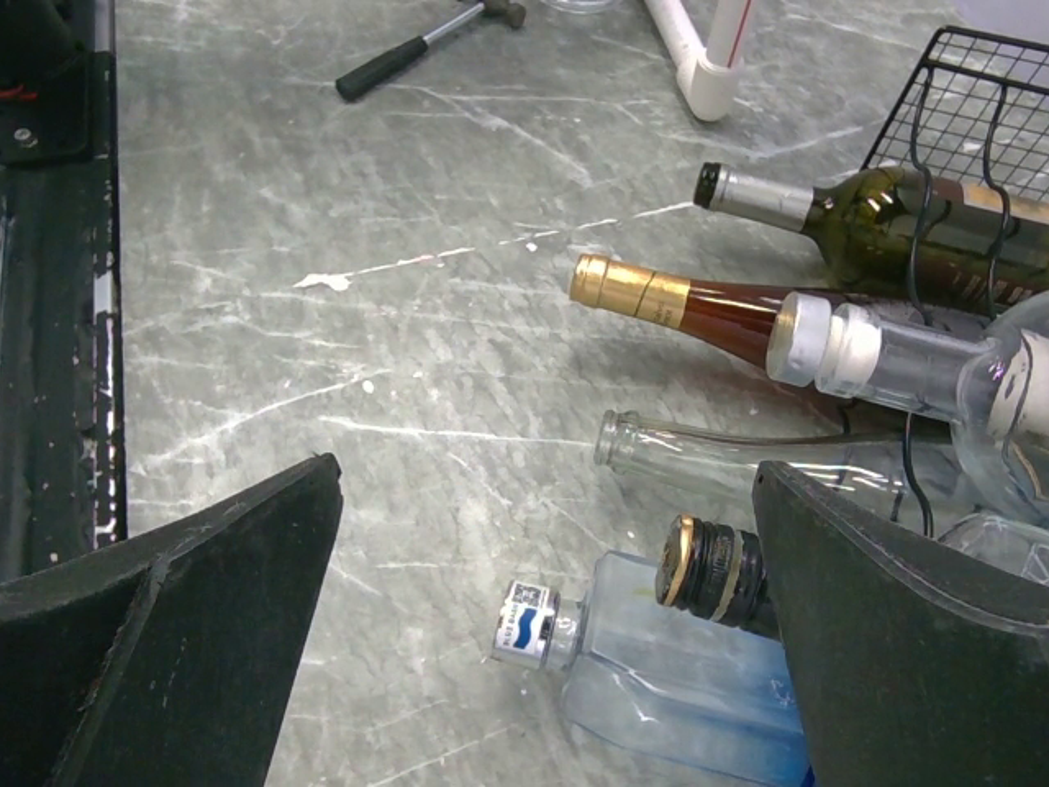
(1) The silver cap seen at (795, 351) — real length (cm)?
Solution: I'd put the silver cap seen at (795, 351) at 3.1 cm.
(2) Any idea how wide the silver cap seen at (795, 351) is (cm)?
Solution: Around 1.9 cm, I'd say.
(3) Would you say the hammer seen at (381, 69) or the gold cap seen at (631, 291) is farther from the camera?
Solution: The hammer is the farther one.
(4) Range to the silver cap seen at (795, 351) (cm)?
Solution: It's 24.8 cm away.
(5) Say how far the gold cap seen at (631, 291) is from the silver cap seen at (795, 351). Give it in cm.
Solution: Somewhere around 14.9 cm.
